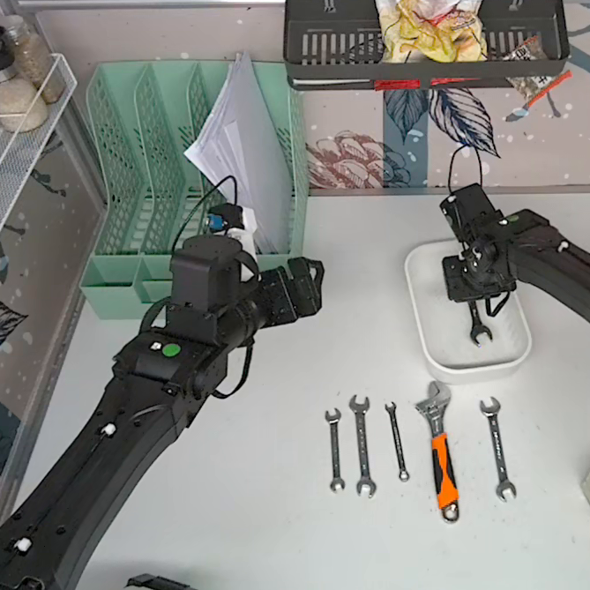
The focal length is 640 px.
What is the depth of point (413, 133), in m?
1.20
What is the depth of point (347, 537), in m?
0.88
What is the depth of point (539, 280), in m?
0.73
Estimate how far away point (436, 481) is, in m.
0.87
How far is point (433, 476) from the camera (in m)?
0.88
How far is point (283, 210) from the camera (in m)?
1.16
